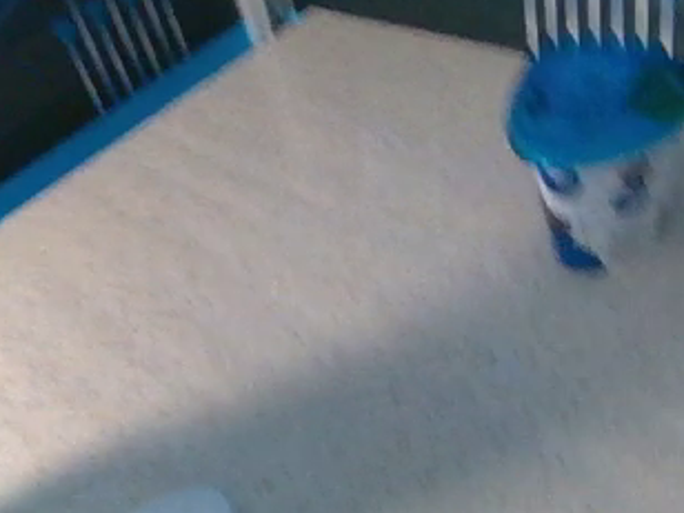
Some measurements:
Of the two, the spot at pixel column 200, row 107 and the spot at pixel column 254, row 260, the farther is the spot at pixel column 200, row 107.
Of the spot at pixel column 23, row 5 and the spot at pixel column 243, row 489, the more remote from the camera is the spot at pixel column 23, row 5.
The Euclidean distance from the spot at pixel column 23, row 5 to the spot at pixel column 200, row 107 measures eighteen centimetres.
The distance separating the spot at pixel column 254, row 260 and the spot at pixel column 18, row 343 is roughly eighteen centimetres.
The range from the camera to the spot at pixel column 18, row 343 is fifty-nine centimetres.
